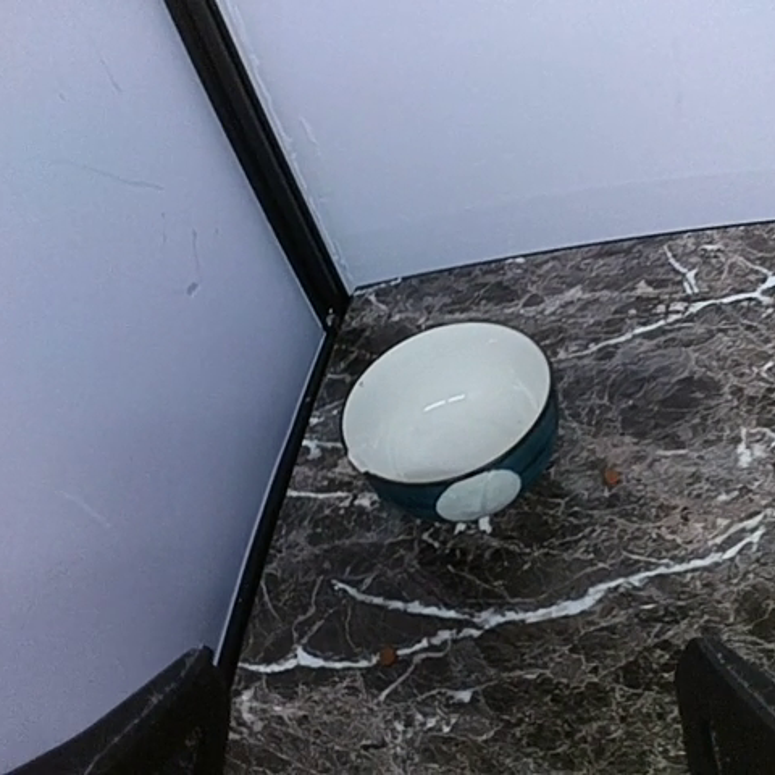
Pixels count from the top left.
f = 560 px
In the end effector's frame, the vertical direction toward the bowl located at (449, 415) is down.
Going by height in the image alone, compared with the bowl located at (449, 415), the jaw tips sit lower.
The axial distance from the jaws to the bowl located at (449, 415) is 22.5 centimeters.
